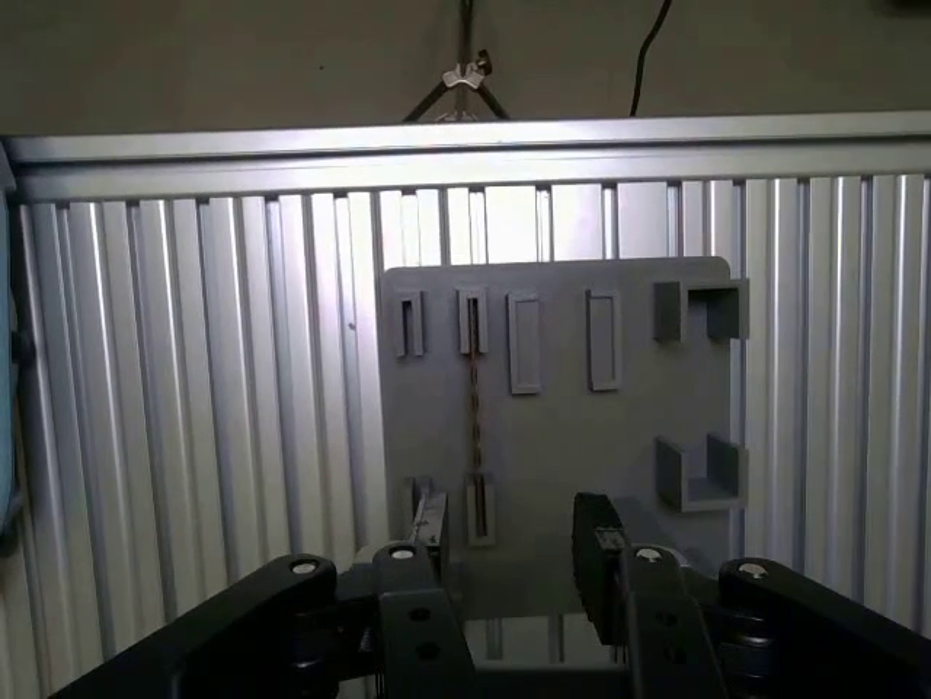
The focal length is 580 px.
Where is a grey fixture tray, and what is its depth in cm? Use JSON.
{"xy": [605, 356], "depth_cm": 33.2}
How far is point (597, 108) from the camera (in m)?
1.07
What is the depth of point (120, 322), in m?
0.33
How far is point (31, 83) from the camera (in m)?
1.04
